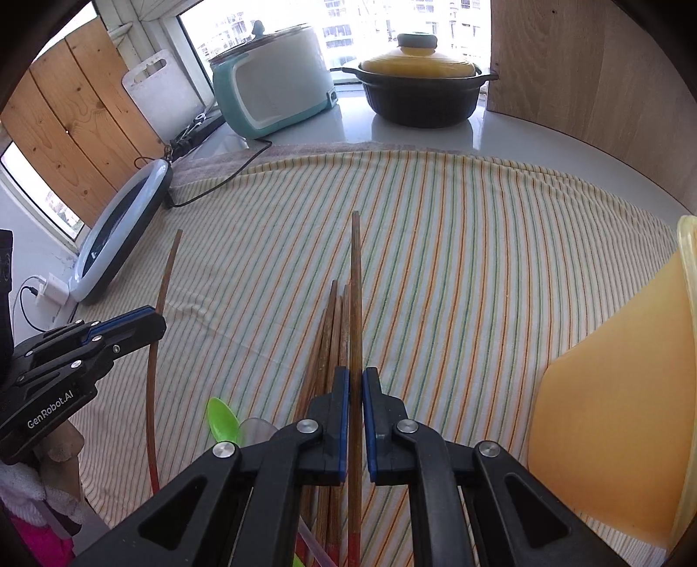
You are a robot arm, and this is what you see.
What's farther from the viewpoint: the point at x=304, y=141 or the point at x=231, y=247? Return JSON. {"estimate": "point at x=304, y=141"}
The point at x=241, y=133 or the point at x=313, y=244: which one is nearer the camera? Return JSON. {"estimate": "point at x=313, y=244"}
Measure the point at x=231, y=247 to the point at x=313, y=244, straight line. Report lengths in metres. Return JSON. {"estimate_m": 0.081}
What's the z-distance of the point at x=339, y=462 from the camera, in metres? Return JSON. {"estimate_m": 0.066}
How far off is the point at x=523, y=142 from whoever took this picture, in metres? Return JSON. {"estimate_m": 0.243}
